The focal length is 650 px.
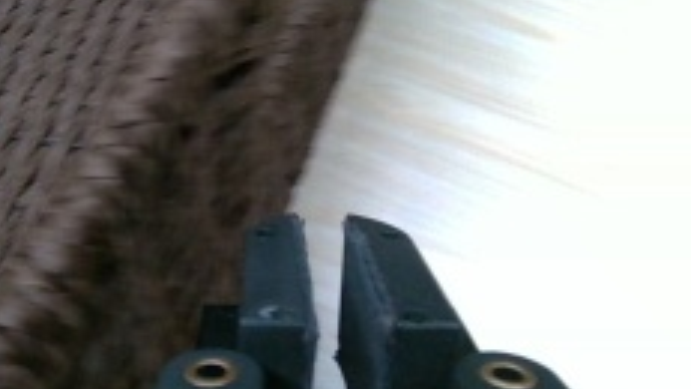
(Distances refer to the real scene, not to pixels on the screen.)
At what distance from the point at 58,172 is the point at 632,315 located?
0.187 m

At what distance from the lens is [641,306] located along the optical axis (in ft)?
0.675

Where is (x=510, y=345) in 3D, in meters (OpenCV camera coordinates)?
(0.047, 0.044, 0.195)

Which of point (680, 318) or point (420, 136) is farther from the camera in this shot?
point (420, 136)

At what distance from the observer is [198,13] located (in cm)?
13.8

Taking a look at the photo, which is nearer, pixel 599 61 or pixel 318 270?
pixel 318 270

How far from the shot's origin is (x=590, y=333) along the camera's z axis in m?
0.199

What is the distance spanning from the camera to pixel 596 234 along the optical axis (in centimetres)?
22.0

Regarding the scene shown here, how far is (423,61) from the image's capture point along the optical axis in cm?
26.8

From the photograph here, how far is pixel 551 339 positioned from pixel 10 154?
0.187 metres

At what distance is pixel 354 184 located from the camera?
0.228 metres

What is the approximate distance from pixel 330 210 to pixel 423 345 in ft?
0.481

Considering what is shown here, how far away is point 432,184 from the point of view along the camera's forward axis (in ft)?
0.755

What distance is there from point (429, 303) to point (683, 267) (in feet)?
0.539

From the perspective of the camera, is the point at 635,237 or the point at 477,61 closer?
the point at 635,237

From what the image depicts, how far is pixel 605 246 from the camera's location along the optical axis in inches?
8.58

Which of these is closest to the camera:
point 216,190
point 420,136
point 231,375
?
point 231,375

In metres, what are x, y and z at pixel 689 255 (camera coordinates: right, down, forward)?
(0.106, 0.019, 0.218)

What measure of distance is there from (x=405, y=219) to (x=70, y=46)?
148 mm

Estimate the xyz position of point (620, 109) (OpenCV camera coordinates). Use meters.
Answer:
(0.100, -0.031, 0.256)

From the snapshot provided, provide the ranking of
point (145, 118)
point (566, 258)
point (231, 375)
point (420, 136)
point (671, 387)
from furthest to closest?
point (420, 136) → point (566, 258) → point (671, 387) → point (145, 118) → point (231, 375)

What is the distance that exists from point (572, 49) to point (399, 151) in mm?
90

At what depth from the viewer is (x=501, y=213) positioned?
0.224 metres
